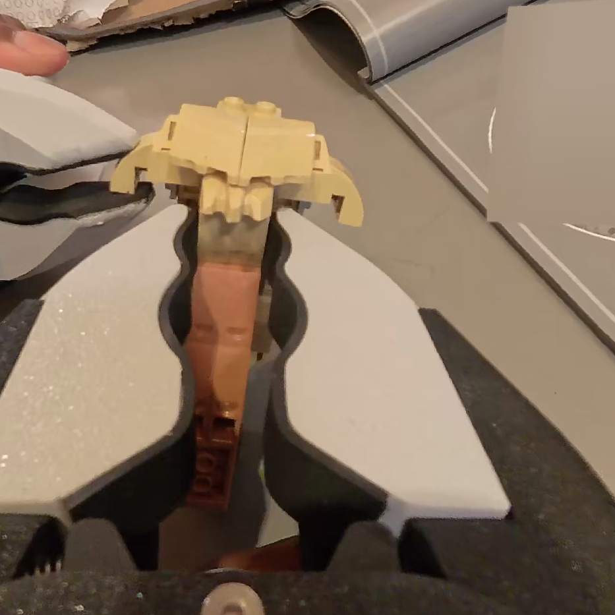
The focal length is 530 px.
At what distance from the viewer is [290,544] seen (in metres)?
0.160

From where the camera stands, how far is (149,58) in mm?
318

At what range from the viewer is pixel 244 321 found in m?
0.123

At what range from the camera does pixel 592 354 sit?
172mm

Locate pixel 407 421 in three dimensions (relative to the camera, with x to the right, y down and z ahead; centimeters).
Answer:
(1.3, 1.5, 7.9)

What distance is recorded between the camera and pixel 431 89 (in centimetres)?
23.6

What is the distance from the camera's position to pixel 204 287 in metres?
0.120

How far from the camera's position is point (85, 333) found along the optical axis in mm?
84

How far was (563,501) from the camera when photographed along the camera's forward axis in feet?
0.238

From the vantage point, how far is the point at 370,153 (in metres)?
0.231

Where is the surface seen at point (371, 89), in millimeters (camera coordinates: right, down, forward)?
(28, -104, 246)
